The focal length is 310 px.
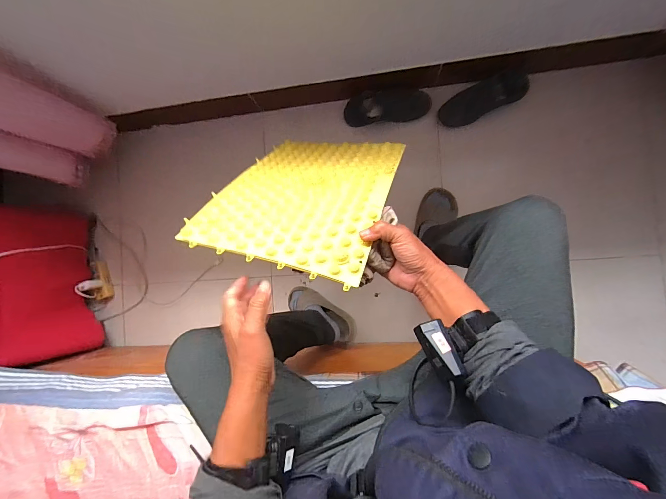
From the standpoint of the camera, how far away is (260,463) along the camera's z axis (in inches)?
13.64

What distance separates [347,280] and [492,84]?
0.882 meters

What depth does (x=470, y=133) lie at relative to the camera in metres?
0.980

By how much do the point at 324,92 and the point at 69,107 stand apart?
2.567ft

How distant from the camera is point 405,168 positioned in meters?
1.071

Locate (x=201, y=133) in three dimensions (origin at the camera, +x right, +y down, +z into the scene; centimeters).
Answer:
(-52.8, -46.4, 123.9)

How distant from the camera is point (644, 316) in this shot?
0.949m

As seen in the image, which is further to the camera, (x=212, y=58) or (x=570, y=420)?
(x=212, y=58)

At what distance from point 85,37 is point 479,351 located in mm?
1237

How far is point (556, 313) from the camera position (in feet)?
1.411

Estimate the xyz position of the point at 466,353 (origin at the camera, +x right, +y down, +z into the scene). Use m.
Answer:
(0.158, 0.123, 0.364)

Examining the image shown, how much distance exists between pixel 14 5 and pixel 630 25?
1626 mm

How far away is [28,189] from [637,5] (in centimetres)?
223.3

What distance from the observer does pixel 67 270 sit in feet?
3.551

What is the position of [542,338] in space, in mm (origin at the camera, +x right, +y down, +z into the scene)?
(283, 120, 416)

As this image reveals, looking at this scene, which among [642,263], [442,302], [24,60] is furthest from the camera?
[642,263]

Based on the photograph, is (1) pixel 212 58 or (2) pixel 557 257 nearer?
(2) pixel 557 257

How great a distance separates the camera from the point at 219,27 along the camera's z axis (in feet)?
3.550

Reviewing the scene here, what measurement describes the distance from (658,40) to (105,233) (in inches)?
74.12

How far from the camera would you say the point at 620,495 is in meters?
0.148

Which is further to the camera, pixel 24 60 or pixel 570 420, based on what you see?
pixel 24 60

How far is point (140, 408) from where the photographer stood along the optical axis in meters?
0.595

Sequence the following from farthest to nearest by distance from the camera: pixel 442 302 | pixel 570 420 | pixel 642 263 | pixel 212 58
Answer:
pixel 212 58
pixel 642 263
pixel 442 302
pixel 570 420
